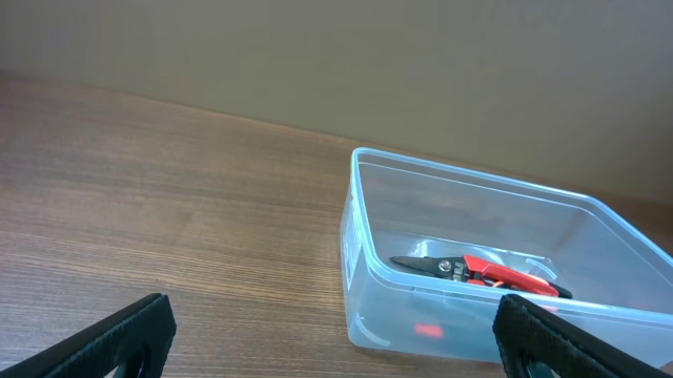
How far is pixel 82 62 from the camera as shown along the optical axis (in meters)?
0.536

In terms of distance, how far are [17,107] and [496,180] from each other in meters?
0.625

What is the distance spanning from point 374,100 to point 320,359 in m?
0.453

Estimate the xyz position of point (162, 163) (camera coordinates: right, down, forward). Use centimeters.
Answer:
(-21.9, -3.4, 42.8)

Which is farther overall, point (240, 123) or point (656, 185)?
point (656, 185)

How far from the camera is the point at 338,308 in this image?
0.307m

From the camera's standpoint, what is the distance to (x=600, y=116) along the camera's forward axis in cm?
64.8

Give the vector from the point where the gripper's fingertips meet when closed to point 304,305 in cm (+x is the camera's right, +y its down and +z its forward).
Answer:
(-2.8, 6.8, 20.5)

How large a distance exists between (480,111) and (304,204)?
39.9 cm

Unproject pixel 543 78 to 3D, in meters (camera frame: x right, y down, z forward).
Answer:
(0.365, -0.198, 0.598)

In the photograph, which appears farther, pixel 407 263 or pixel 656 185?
pixel 656 185

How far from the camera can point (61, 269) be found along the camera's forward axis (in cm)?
27.2

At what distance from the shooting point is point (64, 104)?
19.39 inches

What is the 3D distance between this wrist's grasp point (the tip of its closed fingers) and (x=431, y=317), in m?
0.173

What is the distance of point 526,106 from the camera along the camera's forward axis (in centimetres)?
62.6

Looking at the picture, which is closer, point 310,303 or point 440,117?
point 310,303

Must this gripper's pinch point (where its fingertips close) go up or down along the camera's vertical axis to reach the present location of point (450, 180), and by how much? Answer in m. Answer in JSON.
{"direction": "up", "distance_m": 0.045}

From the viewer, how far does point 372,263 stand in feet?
0.748

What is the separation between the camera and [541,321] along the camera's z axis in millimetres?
76

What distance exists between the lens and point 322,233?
0.388 meters

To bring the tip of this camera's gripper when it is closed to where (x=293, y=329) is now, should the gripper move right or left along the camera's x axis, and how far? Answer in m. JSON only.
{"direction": "left", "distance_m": 0.034}

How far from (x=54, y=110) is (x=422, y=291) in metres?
0.541

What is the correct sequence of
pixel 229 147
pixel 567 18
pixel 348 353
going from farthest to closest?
1. pixel 567 18
2. pixel 229 147
3. pixel 348 353

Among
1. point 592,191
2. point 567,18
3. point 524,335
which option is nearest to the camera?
point 524,335

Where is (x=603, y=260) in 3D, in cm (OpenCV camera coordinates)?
(30.1, 8.0, 38.2)

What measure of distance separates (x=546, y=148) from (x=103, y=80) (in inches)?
32.23

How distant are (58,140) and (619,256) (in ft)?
2.176
